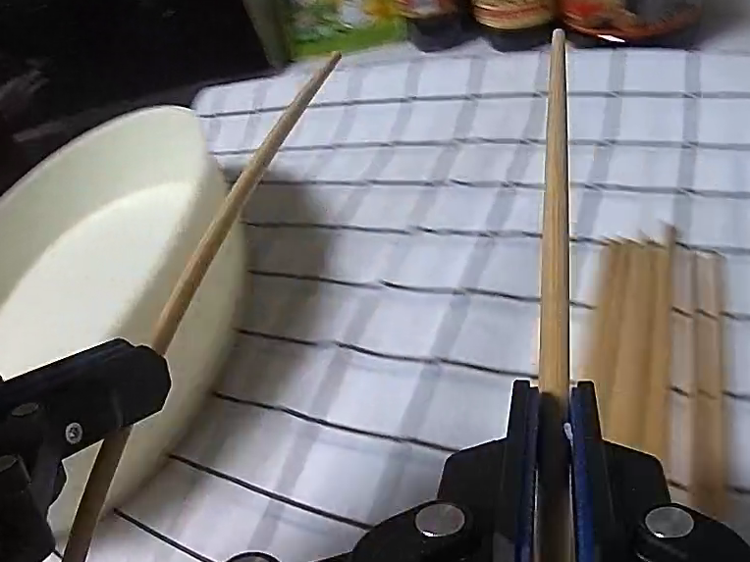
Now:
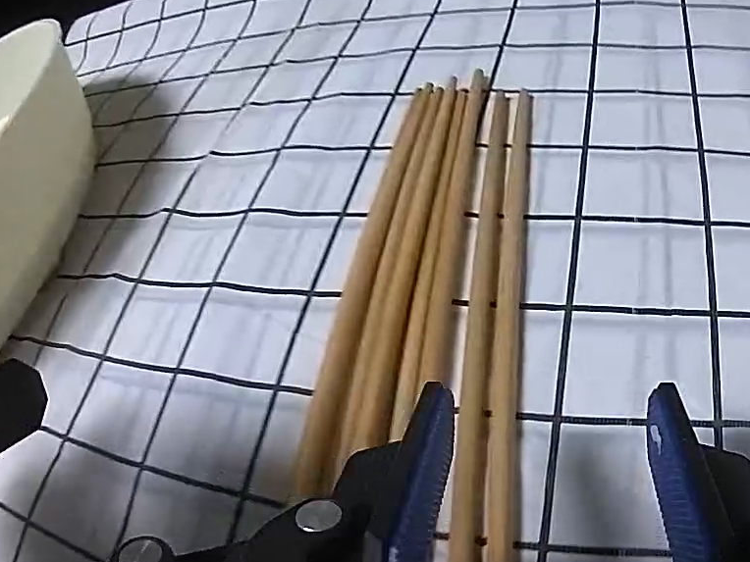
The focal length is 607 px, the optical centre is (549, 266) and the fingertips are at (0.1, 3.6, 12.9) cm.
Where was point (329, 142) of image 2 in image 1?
[514, 290]
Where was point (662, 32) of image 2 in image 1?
out of view
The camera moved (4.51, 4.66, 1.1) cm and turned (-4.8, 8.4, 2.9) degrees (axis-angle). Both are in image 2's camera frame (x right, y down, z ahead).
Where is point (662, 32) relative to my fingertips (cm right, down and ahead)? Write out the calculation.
Match in image 1: out of view, so can't triangulate
Depth by eye: about 29.3 cm
Right of the camera: about 5.8 cm
Down from the camera: about -12.1 cm
Offset = (right, down, depth) - fingertips = (5.8, -12.1, 29.3) - (0.1, 3.6, 12.9) = (5.7, -15.7, 16.4) cm
Would the fingertips close on that exact spot? no
